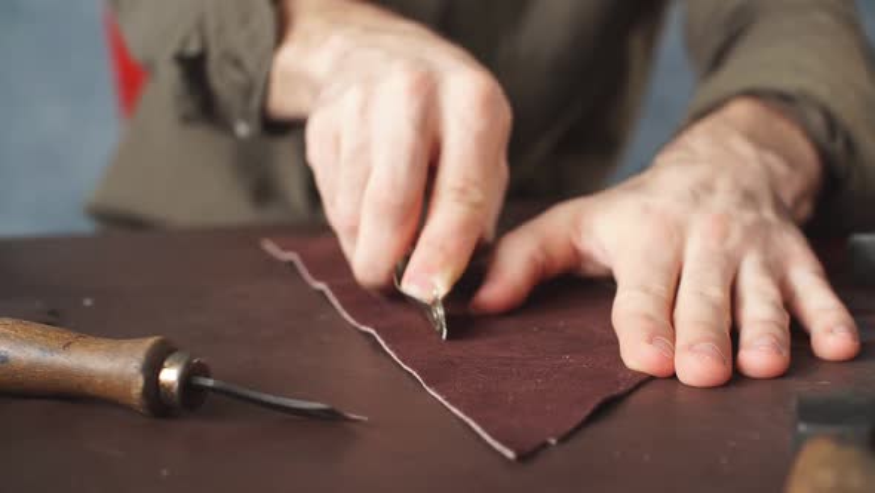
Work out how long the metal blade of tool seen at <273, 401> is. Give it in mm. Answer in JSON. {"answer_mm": 68}
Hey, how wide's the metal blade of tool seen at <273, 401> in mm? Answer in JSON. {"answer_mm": 5}
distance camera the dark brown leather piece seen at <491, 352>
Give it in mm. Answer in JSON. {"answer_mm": 625}
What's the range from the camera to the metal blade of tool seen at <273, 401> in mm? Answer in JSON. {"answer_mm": 560}
